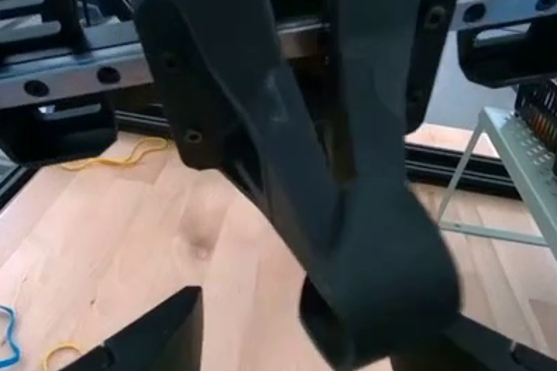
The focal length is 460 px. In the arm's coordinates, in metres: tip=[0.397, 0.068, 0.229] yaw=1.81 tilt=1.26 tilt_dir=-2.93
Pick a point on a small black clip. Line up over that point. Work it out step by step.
Small black clip: pixel (374, 313)
Going straight down, the gripper lands at: (300, 307)
Offset right in the image ≈ 0.005 m
Offset up in the image ≈ -0.028 m
Image right, in the arm's axes = (cos(yaw), sin(yaw)) = (cos(1.81), sin(1.81)) = (-0.237, 0.972)
Image up, in the arm's axes = (-sin(yaw), cos(yaw)) = (-0.972, -0.237)
Move = offset right × image right + offset up × image up = 0.005 × (-0.237, 0.972) + (-0.028) × (-0.972, -0.237) = (0.026, 0.011) m
Target = tip + move = (0.397, 0.068) + (0.026, 0.011) = (0.423, 0.079) m
Length of the move = √(0.026² + 0.011²) = 0.028 m
Lined up already (within 0.02 m)? 0.028 ≥ 0.02, so no
